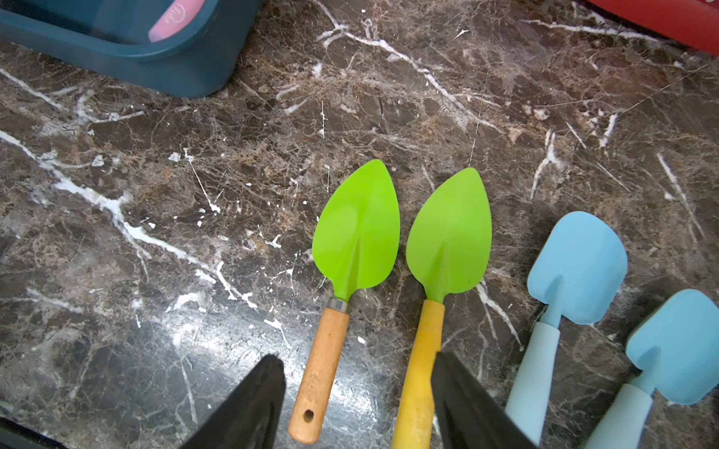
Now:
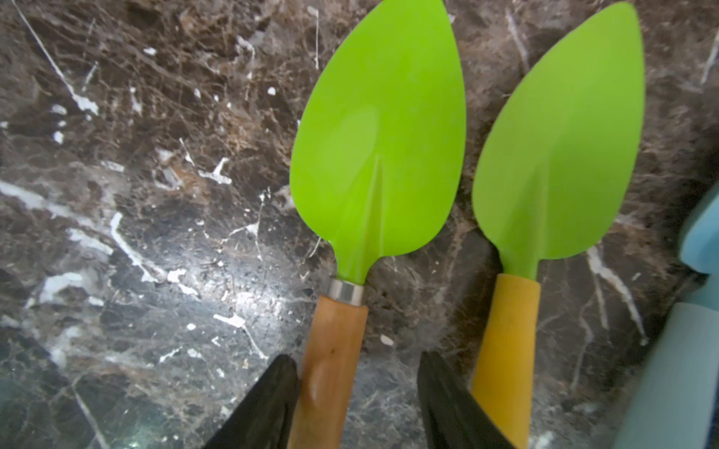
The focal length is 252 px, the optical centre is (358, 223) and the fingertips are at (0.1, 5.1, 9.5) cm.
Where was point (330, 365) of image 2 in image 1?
[328, 341]
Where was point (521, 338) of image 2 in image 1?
[432, 334]
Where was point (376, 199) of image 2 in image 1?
[355, 257]
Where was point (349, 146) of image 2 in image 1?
[342, 230]
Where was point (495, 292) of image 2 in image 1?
[422, 311]
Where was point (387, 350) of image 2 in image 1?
[361, 346]
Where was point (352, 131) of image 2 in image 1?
[343, 223]
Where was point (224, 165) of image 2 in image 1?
[278, 238]
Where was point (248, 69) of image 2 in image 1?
[294, 192]
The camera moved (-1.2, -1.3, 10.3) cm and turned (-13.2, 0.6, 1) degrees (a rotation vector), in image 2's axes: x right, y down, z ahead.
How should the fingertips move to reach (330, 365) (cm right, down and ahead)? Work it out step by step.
Same point in image 1: (328, 341)
Lens distortion: small
With the camera's turn undone = (328, 341) rotated by (13.2, -0.6, -1) degrees = (329, 277)
Parallax in y = 277 - 365 = -88 px
Pixels from centre = 277 - 223 = 54 px
Depth = (focal length × move down - pixels from centre × move ahead) / parallax = (252 × (-1.3) - 54 × 10.3) / (-88) = (-327.6 - 556.2) / (-88) = -883.8 / (-88) = 10.0 cm
Right of the camera ≈ -1.1 cm
Down from the camera ≈ 5.3 cm
From the fingertips = (right, down, depth) - fingertips = (-1.1, 5.3, 10.0) - (0.1, 5.1, 9.5) = (-1.2, 0.2, 0.5) cm
Between the fingers? yes
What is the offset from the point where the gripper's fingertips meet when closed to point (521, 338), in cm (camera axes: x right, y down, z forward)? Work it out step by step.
Same point in image 1: (432, 334)
Lens distortion: small
With the camera's turn undone = (432, 334) rotated by (13.2, -0.6, -1) degrees = (425, 269)
Parallax in x = 425 - 521 = -96 px
Pixels from centre = 425 - 358 = 67 px
Depth = (focal length × move right - pixels from centre × move ahead) / parallax = (252 × (-1.2) - 67 × 10.3) / (-96) = (-302.4 - 690.1) / (-96) = -992.5 / (-96) = 10.3 cm
Right of the camera ≈ 6.7 cm
Down from the camera ≈ 4.4 cm
From the fingertips = (right, down, depth) - fingertips = (6.7, 4.4, 10.3) - (0.1, 5.1, 9.5) = (6.6, -0.7, 0.8) cm
Between the fingers? no
